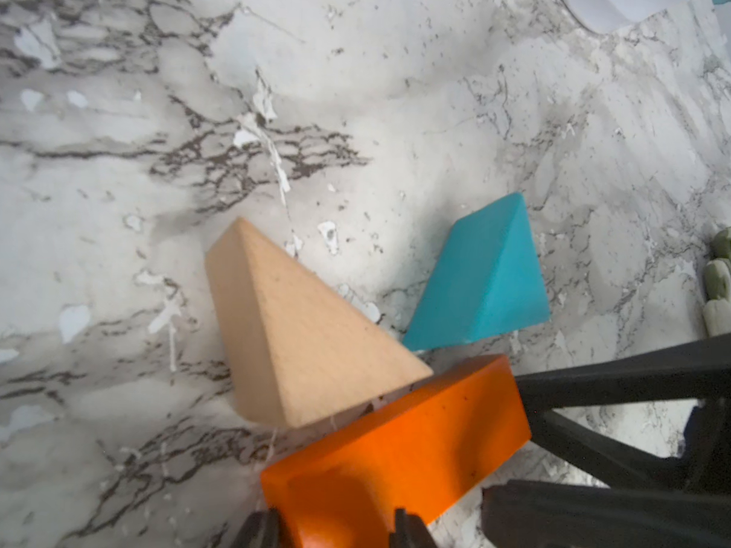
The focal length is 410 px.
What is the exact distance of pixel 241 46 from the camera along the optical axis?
0.121m

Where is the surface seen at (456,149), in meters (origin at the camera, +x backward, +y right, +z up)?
(-0.173, 0.036, 0.047)

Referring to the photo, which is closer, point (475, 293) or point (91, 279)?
point (91, 279)

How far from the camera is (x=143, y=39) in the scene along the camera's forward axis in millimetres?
103

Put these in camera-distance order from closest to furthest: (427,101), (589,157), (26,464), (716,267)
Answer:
(26,464)
(427,101)
(589,157)
(716,267)

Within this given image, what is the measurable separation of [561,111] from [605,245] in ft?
0.235

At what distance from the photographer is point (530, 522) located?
0.105 m

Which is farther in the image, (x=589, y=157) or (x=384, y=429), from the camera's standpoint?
(x=589, y=157)

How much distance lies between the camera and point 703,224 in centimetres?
33.8

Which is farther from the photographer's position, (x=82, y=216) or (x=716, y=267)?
(x=716, y=267)

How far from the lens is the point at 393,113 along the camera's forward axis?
0.155 metres

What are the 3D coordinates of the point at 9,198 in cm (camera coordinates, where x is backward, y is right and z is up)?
(-7.9, -7.4, 1.5)

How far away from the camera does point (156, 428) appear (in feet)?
0.281

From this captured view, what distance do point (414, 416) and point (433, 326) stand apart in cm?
3.0

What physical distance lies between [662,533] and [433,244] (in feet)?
0.315

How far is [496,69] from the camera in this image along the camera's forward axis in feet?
0.671

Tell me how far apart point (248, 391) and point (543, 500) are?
0.253ft

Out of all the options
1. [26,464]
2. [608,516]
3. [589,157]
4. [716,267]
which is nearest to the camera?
[26,464]

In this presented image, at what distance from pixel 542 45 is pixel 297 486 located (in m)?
0.248

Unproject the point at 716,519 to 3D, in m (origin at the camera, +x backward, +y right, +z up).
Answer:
(-0.086, 0.070, -0.046)

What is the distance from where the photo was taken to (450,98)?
177 millimetres

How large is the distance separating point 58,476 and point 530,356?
163 millimetres

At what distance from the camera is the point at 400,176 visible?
15.0cm
